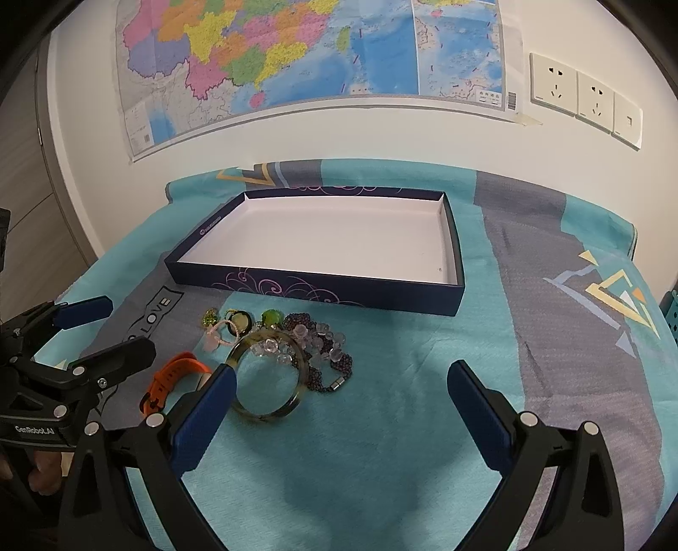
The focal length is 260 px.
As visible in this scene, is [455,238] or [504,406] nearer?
[504,406]

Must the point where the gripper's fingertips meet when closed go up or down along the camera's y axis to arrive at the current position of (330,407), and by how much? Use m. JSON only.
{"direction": "down", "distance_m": 0.034}

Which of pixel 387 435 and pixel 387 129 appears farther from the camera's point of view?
pixel 387 129

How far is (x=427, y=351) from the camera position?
171mm

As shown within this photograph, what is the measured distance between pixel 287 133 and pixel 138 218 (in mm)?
681

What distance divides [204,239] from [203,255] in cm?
2.3

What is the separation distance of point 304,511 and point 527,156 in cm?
49.1

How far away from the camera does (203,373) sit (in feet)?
0.52

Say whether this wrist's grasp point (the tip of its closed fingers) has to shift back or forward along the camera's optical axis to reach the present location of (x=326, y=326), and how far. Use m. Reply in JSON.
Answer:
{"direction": "forward", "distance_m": 0.057}

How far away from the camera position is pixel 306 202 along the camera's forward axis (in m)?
0.35

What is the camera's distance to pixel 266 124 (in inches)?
15.24

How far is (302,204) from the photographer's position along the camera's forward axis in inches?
13.88

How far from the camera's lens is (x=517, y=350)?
158 millimetres

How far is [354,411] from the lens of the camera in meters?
0.15

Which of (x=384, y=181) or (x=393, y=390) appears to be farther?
(x=384, y=181)

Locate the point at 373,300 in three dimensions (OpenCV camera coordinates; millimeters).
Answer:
(25, 6, 198)

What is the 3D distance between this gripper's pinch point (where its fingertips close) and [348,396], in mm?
38

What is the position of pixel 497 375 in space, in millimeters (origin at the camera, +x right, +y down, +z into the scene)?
(107, 56, 147)

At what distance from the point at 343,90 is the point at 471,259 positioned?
32.0 cm

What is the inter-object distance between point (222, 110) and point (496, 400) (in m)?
0.58

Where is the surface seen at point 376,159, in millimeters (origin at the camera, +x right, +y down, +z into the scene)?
(58, -217, 379)

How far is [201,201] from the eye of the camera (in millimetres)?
467

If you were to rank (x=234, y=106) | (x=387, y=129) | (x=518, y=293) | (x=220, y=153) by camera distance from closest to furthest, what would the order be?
(x=518, y=293)
(x=387, y=129)
(x=234, y=106)
(x=220, y=153)

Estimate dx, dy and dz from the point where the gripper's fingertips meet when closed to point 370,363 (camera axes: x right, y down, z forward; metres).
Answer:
(0.019, 0.011, 0.041)

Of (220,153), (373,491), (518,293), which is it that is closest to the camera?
(373,491)

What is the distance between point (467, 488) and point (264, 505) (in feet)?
0.37

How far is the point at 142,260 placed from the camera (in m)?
0.31
